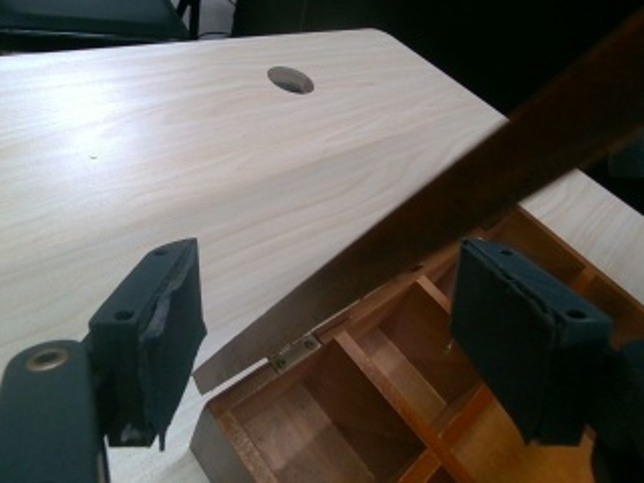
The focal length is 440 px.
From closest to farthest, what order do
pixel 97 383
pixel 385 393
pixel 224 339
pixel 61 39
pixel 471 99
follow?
pixel 97 383
pixel 385 393
pixel 224 339
pixel 471 99
pixel 61 39

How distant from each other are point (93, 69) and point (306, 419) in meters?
0.319

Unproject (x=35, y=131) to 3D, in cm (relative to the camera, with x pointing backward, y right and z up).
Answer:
(-27.9, -19.4, 7.4)

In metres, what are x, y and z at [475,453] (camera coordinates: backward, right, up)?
(-0.230, 0.078, -0.109)

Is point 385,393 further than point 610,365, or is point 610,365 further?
point 385,393

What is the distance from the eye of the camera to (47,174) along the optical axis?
0.259 meters

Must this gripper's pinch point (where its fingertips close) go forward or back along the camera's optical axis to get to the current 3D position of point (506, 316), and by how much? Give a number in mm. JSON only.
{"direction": "back", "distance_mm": 32}

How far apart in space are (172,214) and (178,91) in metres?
0.145

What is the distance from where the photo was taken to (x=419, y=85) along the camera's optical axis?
1.764 feet

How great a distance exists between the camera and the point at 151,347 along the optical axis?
0.069 m

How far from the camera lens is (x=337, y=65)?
1.637ft

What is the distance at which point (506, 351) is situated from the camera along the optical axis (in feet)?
0.270

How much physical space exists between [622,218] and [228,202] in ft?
1.383

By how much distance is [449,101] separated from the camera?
0.537 metres

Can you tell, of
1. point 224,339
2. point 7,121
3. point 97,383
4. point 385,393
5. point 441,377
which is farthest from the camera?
point 7,121

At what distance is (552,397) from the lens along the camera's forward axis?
7.2 cm

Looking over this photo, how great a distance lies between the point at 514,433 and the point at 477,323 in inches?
7.54

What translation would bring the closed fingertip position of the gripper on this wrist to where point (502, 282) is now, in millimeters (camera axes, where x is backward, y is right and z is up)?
(31, 33, 0)

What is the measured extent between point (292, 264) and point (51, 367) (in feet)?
0.729

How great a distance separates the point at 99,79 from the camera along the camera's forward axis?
33.8 centimetres

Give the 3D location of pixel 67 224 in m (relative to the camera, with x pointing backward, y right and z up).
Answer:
(-0.241, -0.148, 0.010)

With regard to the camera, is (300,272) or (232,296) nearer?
(232,296)

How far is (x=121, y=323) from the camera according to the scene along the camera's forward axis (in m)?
0.065

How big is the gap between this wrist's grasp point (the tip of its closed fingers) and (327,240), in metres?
0.192

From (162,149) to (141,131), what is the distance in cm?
2.4

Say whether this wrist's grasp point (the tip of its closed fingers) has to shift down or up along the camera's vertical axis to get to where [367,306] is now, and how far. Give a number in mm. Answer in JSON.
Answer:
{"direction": "down", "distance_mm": 25}
